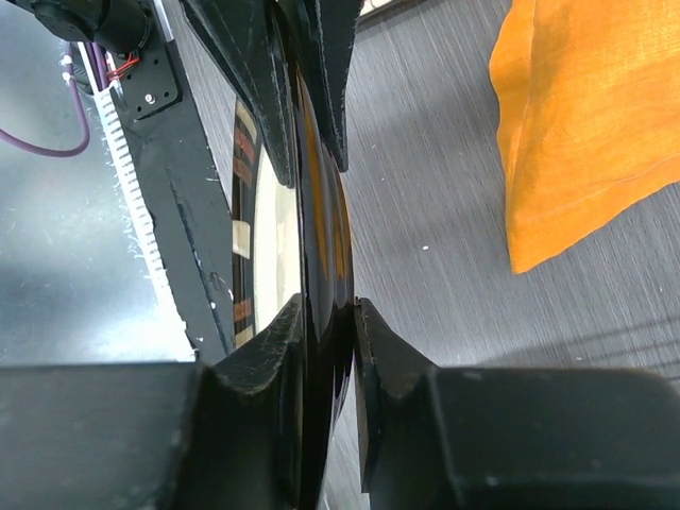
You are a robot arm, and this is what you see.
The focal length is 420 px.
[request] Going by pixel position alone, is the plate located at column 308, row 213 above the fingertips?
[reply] Yep.
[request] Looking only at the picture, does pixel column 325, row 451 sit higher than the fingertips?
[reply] Nope.
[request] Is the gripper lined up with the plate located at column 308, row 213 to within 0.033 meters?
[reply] Nope.
